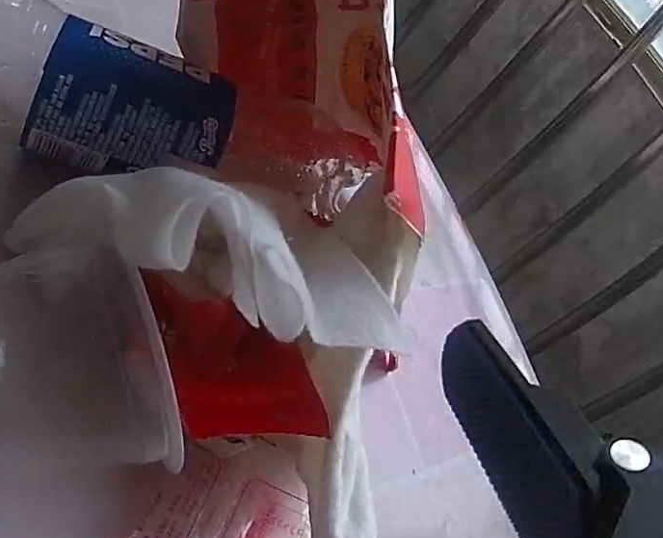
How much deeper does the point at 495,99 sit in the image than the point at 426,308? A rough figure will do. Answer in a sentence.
Relative to the point at 426,308, the point at 495,99 is further back by 76 cm.
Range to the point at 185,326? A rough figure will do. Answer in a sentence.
The z-distance from the camera to the point at 185,326 is 16 cm.
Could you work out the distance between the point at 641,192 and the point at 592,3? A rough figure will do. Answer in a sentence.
The point at 641,192 and the point at 592,3 are 34 cm apart.
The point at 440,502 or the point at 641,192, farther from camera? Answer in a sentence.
Between the point at 440,502 and the point at 641,192, the more distant from the lens is the point at 641,192.
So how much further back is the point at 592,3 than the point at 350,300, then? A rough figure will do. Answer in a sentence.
Behind the point at 350,300, at a greater camera distance, sits the point at 592,3, by 75 cm.
